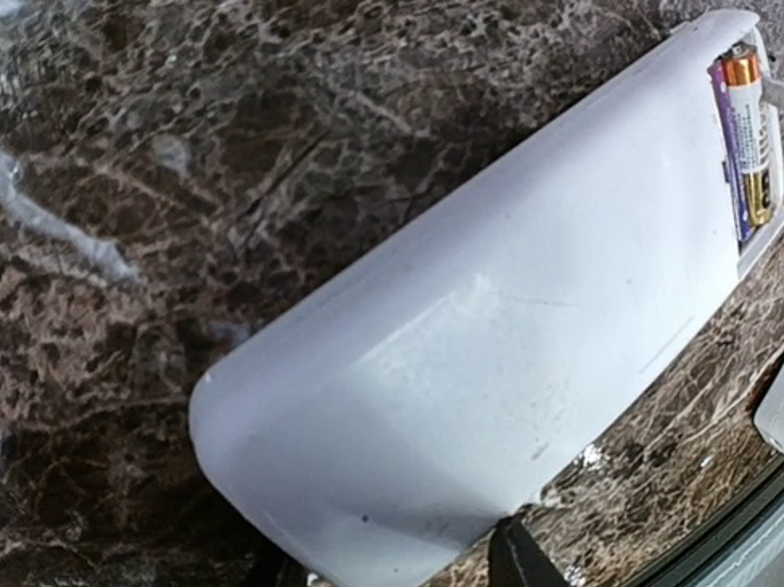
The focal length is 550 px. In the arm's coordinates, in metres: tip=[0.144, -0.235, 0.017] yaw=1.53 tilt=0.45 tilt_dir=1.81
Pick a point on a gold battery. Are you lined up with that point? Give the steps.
Gold battery: pixel (742, 73)
Where the gripper would land: (400, 544)
Offset right in the picture ~ 0.072 m
Offset up in the picture ~ 0.085 m
Picture right, in the arm's axes = (cos(yaw), sin(yaw)) = (cos(1.53), sin(1.53)) = (0.041, 0.999)
Picture up, in the arm's axes = (-sin(yaw), cos(yaw)) = (-0.999, 0.041)
Move = offset right * picture right + offset up * picture up = 0.072 * (0.041, 0.999) + 0.085 * (-0.999, 0.041) = (-0.082, 0.075) m
New position = tip + move = (0.144, -0.235) + (-0.082, 0.075) = (0.062, -0.160) m
Distance to move = sqrt((-0.082)**2 + 0.075**2) = 0.111 m
Lined up (within 0.02 m)? 0.111 >= 0.02, so no
